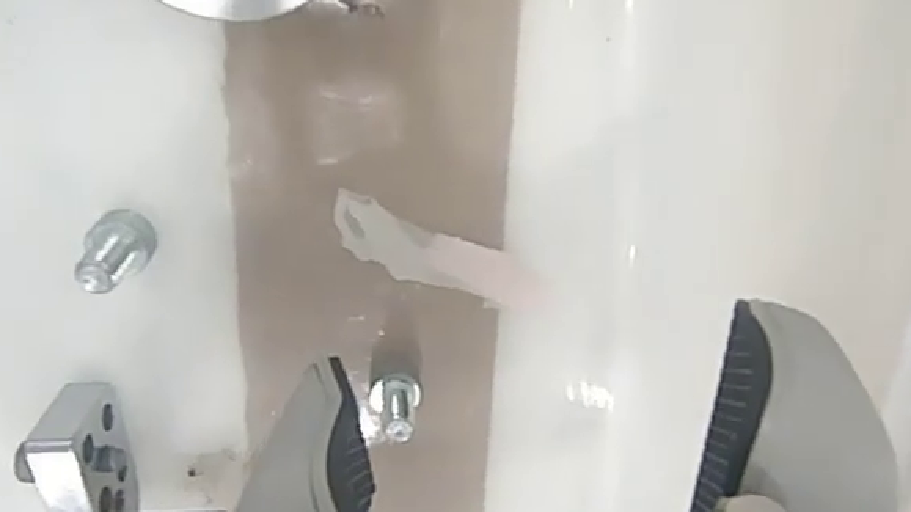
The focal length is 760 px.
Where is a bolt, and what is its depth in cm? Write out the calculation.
Position in the image: (118, 242)
Edges: (78, 284), (144, 219)
Span in pixels = √((144 - 78)² + (284 - 219)²) = 93 px
True span ≈ 1.9 cm
Distance from the camera = focal length · true span / span in pixels = 760 · 1.9 / 93 = 15.5 cm
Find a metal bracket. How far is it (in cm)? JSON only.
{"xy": [76, 456], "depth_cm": 15.4}
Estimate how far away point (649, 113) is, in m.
0.168
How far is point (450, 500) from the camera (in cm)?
21.3
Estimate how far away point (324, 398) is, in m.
0.114
